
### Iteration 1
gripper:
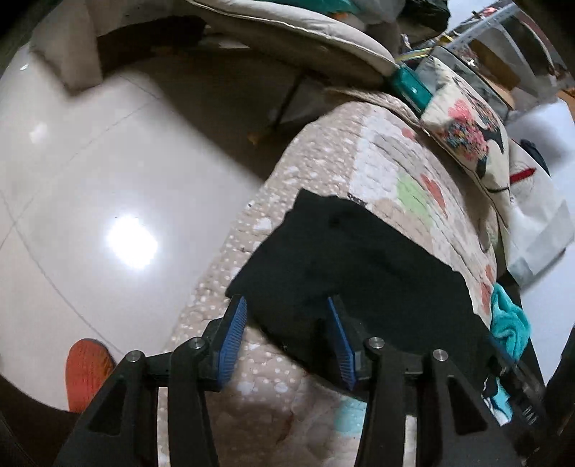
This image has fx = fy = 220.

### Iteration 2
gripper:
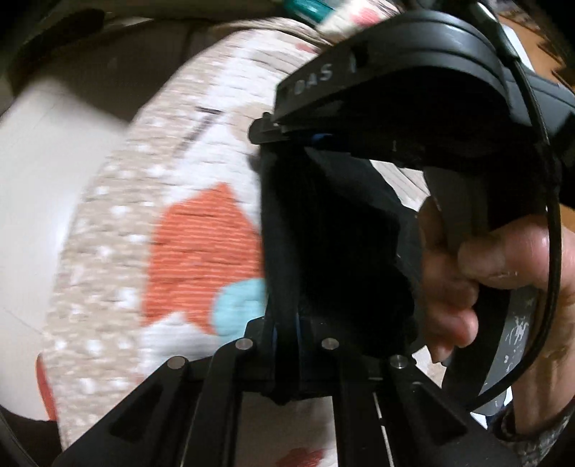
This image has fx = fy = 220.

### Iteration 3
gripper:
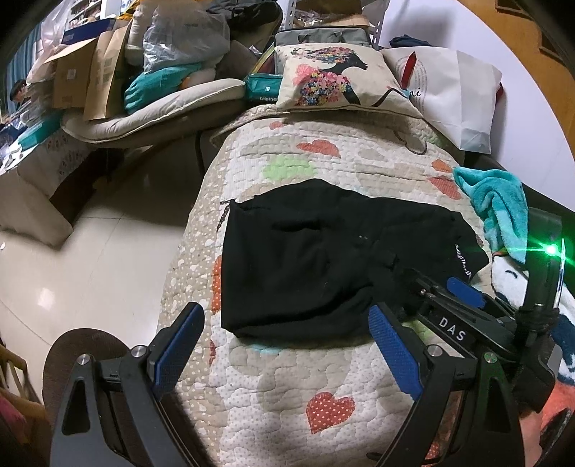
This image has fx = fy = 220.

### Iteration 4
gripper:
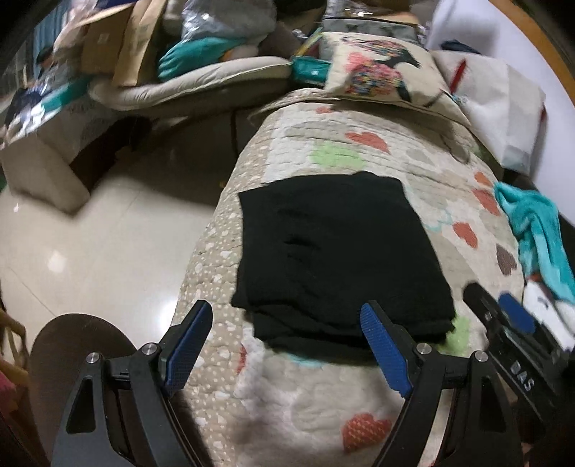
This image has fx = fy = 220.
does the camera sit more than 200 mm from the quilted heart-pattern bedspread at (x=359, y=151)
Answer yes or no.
Yes
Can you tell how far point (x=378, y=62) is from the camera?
Roughly 356 mm
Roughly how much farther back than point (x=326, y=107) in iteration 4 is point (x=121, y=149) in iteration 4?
Roughly 360 mm
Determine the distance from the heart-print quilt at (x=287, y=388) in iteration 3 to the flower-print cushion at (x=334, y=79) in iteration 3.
Roughly 599 mm
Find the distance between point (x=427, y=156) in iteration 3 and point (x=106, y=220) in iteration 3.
Roughly 1215 mm
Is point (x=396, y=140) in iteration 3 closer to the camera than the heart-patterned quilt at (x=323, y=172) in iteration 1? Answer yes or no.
No
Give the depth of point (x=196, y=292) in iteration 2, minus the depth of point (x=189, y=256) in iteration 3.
-166 mm
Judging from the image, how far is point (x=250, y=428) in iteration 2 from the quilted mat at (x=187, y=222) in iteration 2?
Roughly 141 mm
